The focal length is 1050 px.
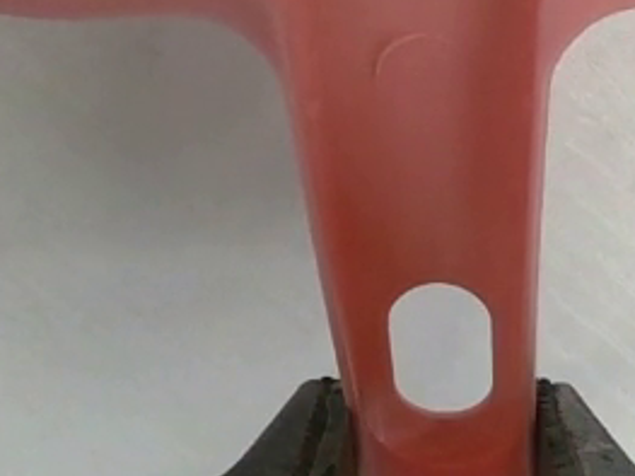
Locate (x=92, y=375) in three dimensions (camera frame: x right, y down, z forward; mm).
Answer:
(-39, 25, 193)

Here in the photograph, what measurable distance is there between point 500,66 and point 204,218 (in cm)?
8.1

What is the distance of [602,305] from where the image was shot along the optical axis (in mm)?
179

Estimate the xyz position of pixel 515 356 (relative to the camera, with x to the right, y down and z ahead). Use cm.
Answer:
(2.3, 1.4, 12.1)

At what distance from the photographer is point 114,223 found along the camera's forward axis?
17.5cm

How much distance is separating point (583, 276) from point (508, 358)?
0.060 m

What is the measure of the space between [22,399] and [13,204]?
4.2cm

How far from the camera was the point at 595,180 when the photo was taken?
16.5 centimetres

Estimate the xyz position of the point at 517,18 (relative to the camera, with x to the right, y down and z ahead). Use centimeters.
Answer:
(1.9, -2.1, 10.0)

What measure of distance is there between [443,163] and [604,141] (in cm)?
6.3

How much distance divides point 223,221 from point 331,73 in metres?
0.072

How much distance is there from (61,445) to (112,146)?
0.066m

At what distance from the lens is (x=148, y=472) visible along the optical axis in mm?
206

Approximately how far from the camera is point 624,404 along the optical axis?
0.191 metres

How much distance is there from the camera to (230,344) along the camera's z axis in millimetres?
188

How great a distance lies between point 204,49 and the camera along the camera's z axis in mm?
157

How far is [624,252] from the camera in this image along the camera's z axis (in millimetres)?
172

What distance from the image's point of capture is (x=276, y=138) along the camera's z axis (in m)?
0.165
